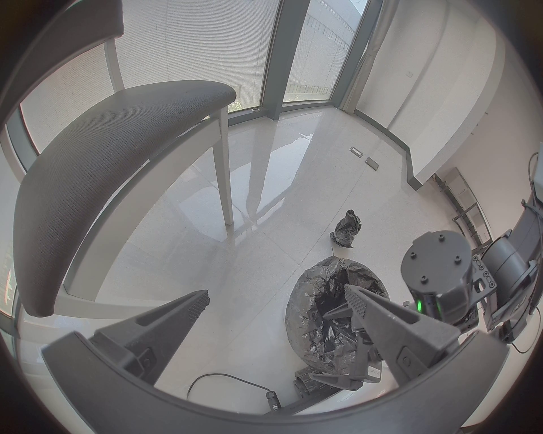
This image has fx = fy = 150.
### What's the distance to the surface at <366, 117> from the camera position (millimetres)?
About 1794 millimetres.

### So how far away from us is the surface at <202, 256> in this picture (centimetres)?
About 46.0 centimetres.

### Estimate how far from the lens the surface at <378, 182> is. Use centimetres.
About 92.7 centimetres.

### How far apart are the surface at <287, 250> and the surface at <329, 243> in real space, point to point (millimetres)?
About 192 millimetres.

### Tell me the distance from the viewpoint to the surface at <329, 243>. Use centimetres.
About 58.5 centimetres.

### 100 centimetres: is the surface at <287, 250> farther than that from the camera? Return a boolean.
False

